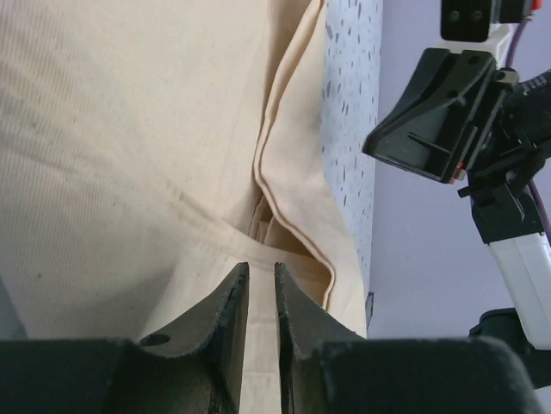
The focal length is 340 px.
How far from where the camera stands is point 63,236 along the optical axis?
0.115 metres

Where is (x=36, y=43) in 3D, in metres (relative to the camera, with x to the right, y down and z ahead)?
(-0.074, -0.050, 0.100)

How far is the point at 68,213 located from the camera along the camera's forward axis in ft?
0.380

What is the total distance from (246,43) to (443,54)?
0.527 feet

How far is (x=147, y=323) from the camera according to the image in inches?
6.11

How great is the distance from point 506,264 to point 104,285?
1.358ft

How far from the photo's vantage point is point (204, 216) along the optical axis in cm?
18.7

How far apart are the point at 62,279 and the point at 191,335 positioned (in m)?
0.071

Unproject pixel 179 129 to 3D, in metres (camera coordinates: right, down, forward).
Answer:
(-0.048, -0.038, 0.160)

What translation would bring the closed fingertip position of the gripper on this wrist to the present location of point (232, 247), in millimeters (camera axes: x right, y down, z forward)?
(-23, -1, 64)

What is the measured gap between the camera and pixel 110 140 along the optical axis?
0.127 m

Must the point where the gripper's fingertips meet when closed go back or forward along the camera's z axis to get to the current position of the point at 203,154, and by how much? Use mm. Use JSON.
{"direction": "forward", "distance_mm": 30}

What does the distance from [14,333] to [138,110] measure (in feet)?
0.291

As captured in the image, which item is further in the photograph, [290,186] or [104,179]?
[290,186]

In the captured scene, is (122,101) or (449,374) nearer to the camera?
(449,374)

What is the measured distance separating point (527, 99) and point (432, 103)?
0.120 m

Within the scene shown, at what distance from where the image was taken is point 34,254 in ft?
0.351

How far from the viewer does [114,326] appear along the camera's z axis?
13.8cm

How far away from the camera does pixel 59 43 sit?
106 millimetres

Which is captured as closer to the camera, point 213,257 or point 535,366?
point 213,257

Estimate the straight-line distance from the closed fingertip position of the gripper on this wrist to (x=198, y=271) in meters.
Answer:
0.055

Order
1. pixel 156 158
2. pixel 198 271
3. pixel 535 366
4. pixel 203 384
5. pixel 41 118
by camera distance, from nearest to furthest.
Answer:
pixel 203 384, pixel 41 118, pixel 156 158, pixel 198 271, pixel 535 366

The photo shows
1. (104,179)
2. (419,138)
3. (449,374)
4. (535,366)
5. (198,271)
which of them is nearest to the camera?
(449,374)

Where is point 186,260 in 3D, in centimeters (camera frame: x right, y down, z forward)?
(-5.0, 2.7, 17.7)

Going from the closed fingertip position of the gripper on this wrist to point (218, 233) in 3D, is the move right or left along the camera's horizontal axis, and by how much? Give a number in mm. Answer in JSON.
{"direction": "left", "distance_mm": 29}

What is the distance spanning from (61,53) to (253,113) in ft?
0.421

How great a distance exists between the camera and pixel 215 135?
187 mm
